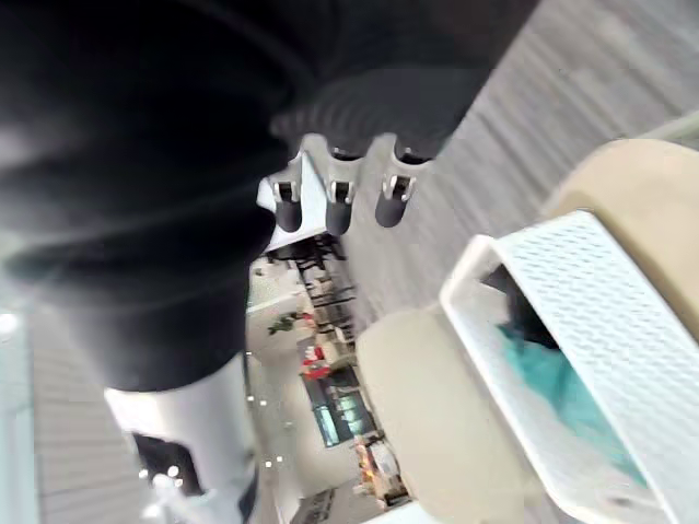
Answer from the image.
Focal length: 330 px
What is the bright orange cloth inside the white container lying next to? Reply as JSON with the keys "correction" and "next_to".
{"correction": "The cloth is teal, not bright orange", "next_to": "something black"}

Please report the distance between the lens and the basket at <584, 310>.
roughly 348mm

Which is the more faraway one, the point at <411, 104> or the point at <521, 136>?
the point at <521, 136>

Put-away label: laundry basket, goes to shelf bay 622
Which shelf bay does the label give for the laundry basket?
Bay 622

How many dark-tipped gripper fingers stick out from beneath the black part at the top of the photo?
Three

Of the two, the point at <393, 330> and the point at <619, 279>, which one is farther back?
the point at <393, 330>

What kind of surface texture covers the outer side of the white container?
A woven-look pattern

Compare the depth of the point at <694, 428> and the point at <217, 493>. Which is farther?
the point at <694, 428>

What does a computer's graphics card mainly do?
It processes and renders the images shown on the screen.

